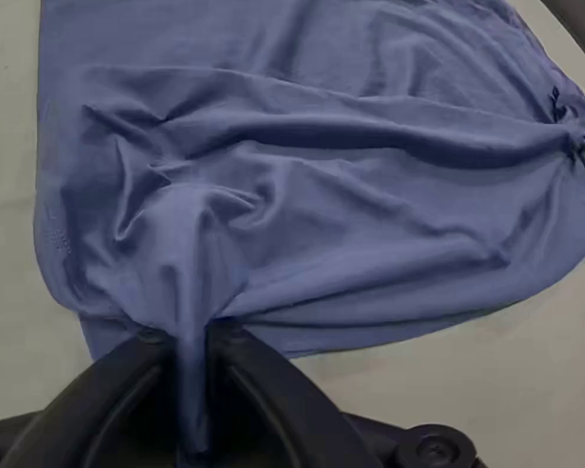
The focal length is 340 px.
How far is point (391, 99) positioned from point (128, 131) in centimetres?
18.2

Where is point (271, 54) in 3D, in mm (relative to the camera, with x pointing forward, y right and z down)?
(215, -10, -126)

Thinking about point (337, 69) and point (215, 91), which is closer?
point (215, 91)

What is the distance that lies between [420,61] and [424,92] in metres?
0.036

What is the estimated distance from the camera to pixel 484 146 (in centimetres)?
23.7

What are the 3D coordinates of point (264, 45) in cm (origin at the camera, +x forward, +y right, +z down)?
(21.6, -1.4, -13.4)

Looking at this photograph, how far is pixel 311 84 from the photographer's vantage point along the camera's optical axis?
21.9 centimetres

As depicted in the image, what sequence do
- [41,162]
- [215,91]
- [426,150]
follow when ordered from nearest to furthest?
[41,162]
[215,91]
[426,150]

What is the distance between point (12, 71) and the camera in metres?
0.141

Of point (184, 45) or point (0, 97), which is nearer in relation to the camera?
point (0, 97)

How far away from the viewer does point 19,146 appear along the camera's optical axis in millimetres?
131

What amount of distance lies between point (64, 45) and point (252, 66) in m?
0.132

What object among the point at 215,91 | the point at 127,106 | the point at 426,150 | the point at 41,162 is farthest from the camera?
the point at 426,150

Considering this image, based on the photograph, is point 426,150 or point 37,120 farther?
point 426,150

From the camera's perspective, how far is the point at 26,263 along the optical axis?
0.118 meters

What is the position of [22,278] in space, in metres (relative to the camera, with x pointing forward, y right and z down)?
(0.115, -0.116, 0.026)

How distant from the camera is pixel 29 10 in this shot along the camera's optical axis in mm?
159

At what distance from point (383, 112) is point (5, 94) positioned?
25.1 cm

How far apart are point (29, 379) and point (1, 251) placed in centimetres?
6.1

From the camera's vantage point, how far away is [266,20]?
0.738 feet

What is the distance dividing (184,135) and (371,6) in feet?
0.796

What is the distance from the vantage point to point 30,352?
4.22 inches

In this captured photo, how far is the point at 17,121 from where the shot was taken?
0.440 ft
